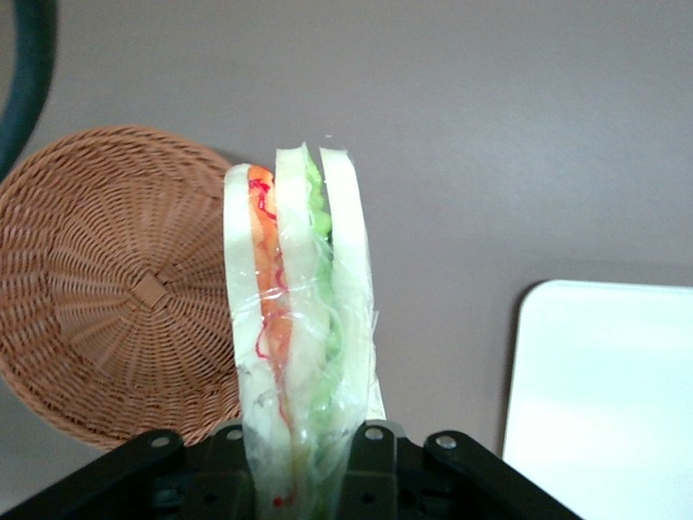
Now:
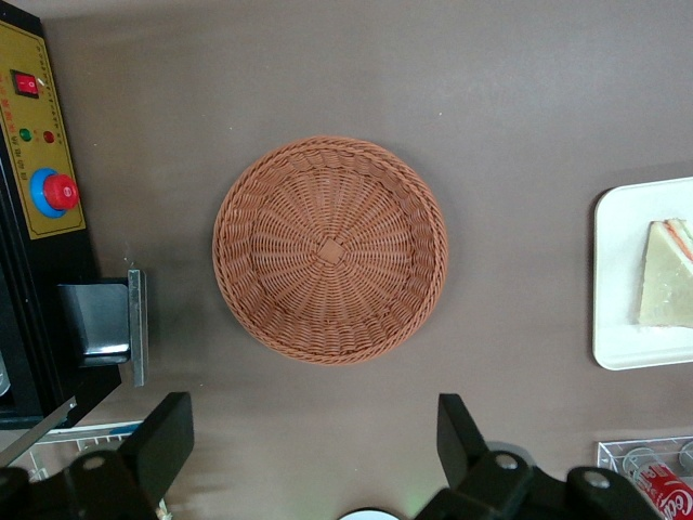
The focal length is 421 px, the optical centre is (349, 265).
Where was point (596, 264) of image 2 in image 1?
[512, 381]
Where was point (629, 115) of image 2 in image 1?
[578, 186]
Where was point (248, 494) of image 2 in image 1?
out of view
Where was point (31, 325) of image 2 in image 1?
out of view
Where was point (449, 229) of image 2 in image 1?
hidden
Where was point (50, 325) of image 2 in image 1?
out of view
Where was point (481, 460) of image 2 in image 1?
on the gripper
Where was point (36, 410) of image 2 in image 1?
out of view
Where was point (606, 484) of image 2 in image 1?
on the gripper
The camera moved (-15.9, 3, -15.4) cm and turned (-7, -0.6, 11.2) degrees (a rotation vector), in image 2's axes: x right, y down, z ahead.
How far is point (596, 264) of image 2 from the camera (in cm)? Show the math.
Same point in image 1: (512, 381)
Lens distortion: small
Without the rotation = (512, 381) rotated by (7, 0.6, -11.2) degrees = (528, 295)
Shift in x = 528 - 596 = -68 px
Pixels from centre = 528 - 349 = 179 px
Depth = (focal length · move right - pixels from centre · move ahead) / shift = (421 · (-15.9) - 179 · (-15.4)) / (-68) = (-6693.9 - (-2756.6)) / (-68) = -3937.3 / (-68) = 57.9 cm
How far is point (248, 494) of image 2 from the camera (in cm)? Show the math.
Same point in image 1: out of view, so can't triangulate
Estimated depth ≈ 69.3 cm
